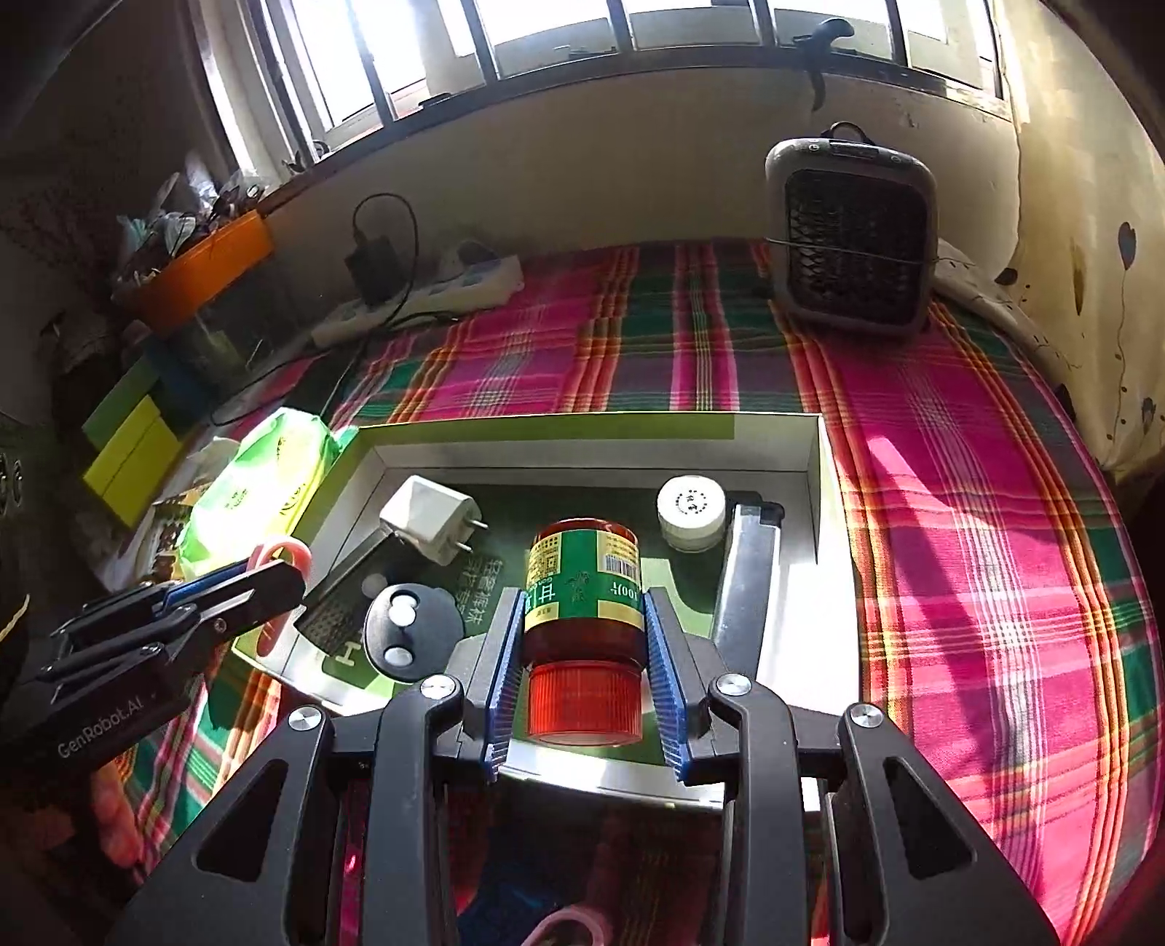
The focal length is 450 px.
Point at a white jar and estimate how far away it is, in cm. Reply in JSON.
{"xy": [692, 509], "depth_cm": 16.9}
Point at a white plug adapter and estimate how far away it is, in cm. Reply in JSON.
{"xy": [430, 527], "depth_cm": 19.3}
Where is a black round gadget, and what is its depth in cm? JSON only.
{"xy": [411, 629], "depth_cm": 16.2}
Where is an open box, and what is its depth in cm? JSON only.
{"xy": [582, 436], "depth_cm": 20.5}
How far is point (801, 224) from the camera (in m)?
0.221
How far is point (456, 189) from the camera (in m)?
0.406
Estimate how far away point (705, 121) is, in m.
0.308
